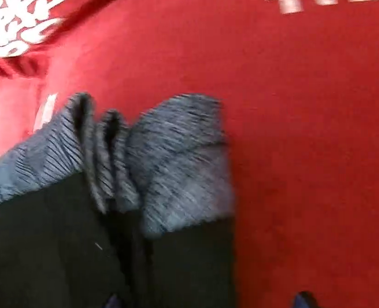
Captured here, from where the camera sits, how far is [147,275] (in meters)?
0.104

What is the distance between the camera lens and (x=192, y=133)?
11.4 cm

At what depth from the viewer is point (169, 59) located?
21.1 centimetres

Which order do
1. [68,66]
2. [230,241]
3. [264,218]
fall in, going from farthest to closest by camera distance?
[68,66]
[264,218]
[230,241]

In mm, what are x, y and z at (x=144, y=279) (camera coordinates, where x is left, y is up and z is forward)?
(18, -49, 103)

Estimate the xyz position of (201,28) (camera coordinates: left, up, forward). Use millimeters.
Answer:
(-7, 97, 204)

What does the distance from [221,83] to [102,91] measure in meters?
0.122

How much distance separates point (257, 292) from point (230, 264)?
0.045m

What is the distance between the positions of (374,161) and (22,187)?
0.611 ft

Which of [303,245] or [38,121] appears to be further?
[38,121]

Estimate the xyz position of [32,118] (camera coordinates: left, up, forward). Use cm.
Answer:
(23.0, 6.4, 37.3)

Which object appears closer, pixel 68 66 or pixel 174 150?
pixel 174 150

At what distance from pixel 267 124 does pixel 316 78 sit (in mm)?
40

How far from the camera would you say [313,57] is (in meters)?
0.151

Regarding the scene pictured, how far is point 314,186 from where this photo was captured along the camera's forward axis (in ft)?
0.432

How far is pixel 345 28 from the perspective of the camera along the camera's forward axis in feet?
0.475

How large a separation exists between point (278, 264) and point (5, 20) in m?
0.426

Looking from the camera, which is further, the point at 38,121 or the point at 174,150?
the point at 38,121

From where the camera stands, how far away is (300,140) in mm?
142

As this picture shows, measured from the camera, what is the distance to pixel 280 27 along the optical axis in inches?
6.64

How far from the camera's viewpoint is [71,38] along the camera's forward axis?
33.3 cm

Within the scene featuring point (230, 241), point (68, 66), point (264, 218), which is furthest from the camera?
point (68, 66)
